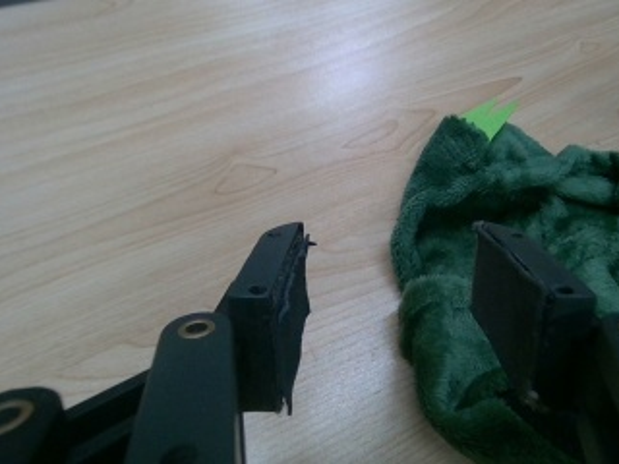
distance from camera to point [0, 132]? 21.5 centimeters
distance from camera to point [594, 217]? 18.5 centimeters
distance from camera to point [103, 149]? 21.1 centimeters
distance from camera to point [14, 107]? 22.4 centimeters
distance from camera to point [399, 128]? 22.5 centimeters
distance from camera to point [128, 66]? 24.5 centimeters
